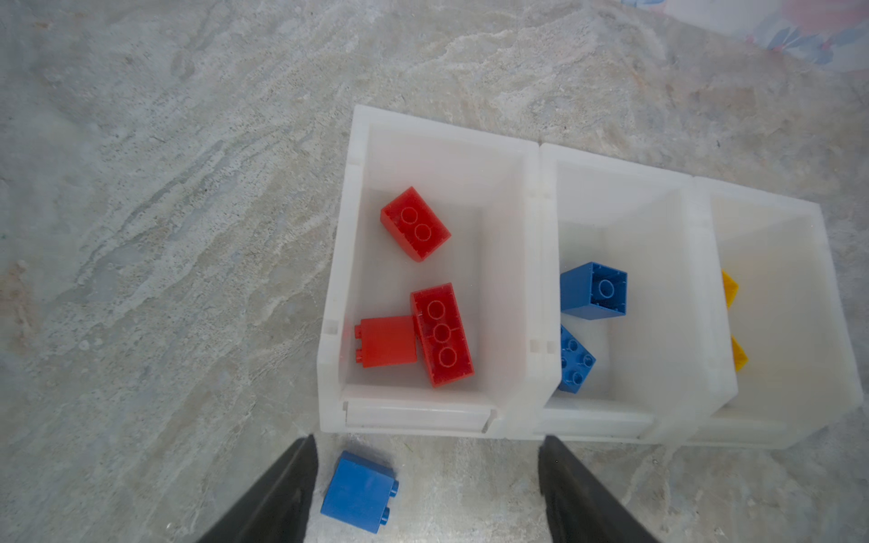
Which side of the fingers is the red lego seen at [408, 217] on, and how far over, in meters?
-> left 0.016 meters
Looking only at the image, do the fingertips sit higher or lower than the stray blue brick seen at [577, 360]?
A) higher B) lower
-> B
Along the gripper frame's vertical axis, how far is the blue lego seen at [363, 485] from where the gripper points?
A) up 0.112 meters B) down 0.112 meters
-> B
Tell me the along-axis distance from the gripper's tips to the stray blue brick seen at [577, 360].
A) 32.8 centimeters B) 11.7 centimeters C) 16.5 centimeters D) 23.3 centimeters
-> B
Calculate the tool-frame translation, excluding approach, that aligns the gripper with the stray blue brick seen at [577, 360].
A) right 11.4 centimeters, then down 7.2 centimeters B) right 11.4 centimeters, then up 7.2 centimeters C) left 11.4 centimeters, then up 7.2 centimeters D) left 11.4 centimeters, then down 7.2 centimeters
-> A
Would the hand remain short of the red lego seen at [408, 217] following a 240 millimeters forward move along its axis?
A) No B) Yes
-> A
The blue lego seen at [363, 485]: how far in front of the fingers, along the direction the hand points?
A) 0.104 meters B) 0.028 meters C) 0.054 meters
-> C
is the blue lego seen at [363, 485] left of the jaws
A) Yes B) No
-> A
